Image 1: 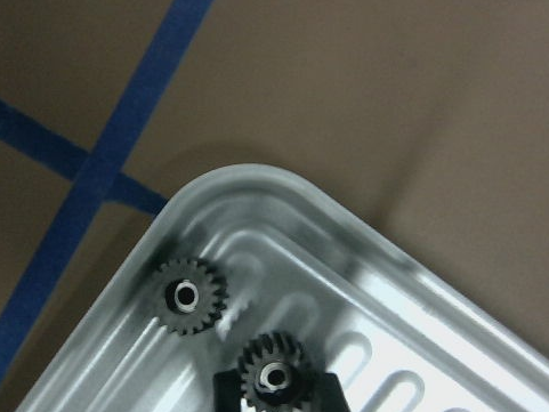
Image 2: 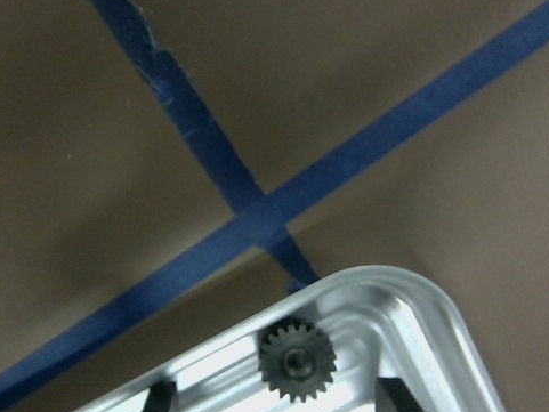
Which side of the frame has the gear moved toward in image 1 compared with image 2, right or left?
Left

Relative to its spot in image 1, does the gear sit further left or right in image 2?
Right

